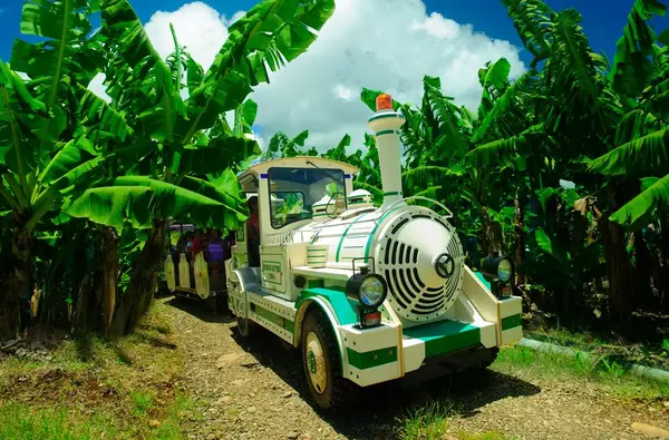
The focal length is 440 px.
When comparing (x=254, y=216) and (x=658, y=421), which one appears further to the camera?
(x=254, y=216)

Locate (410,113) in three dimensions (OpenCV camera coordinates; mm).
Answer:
(1649, -2312, 9555)

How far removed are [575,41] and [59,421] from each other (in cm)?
728

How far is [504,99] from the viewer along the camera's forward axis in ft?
22.7

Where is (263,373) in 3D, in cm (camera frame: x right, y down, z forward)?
(-88, 190, 548)

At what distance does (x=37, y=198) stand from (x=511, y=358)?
6.19 meters

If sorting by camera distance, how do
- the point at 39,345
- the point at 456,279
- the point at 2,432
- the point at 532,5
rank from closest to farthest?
the point at 2,432, the point at 456,279, the point at 39,345, the point at 532,5

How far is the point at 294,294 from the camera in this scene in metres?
5.17

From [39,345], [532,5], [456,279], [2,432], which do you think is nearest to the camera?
[2,432]

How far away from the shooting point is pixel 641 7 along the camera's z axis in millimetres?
4957

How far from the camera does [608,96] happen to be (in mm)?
6465

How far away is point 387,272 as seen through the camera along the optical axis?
4.07m

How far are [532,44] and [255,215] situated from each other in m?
5.11

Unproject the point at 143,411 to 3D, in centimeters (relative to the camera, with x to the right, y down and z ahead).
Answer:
(-188, 188, 435)

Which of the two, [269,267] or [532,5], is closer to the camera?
[269,267]

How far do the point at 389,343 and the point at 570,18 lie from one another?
5188mm

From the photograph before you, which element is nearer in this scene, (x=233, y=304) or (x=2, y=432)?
(x=2, y=432)

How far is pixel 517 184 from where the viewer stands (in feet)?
25.8

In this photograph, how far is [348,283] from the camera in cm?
362

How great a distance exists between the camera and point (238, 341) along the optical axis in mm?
7133

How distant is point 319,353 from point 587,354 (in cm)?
324

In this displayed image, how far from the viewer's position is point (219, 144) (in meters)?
5.97

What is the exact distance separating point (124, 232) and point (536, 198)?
716cm
